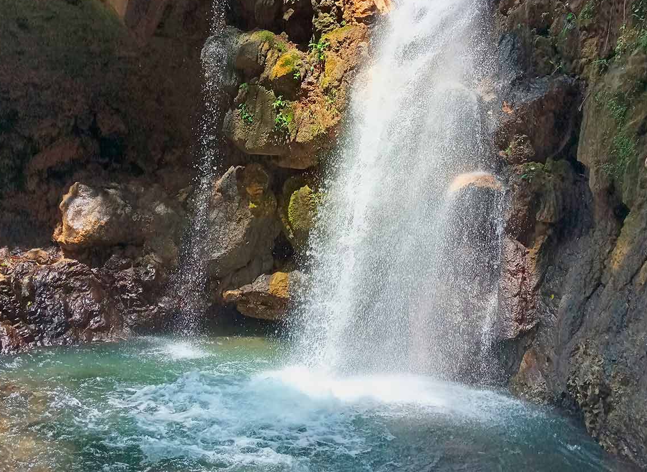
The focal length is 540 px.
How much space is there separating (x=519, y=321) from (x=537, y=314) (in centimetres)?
23

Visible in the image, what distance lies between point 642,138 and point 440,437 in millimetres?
3808

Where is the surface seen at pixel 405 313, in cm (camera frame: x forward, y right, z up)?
(760, 116, -110)

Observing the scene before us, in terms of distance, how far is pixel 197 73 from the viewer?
9894mm

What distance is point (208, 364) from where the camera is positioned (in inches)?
303

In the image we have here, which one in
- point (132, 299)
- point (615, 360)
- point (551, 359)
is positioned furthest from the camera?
point (132, 299)

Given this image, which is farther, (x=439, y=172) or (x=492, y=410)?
(x=439, y=172)

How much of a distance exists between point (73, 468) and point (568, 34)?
7402 millimetres

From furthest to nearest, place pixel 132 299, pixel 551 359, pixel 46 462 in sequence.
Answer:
1. pixel 132 299
2. pixel 551 359
3. pixel 46 462

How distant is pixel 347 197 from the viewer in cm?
836

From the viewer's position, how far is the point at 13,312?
8.36m

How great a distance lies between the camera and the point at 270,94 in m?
8.59

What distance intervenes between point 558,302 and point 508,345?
88 cm

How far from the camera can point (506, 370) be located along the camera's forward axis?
22.8 feet

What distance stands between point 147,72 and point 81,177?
88.6 inches

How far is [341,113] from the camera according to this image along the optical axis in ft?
27.0

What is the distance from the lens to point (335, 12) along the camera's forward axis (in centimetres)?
874

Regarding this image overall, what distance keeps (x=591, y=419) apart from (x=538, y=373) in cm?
103

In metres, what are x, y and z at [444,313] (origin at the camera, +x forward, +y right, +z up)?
(7.29, 1.64, -1.06)

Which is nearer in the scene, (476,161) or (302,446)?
(302,446)

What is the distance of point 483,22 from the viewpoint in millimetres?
8122

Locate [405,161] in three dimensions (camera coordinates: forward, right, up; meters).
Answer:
(7.95, 1.21, 1.11)

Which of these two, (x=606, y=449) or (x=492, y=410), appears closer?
(x=606, y=449)
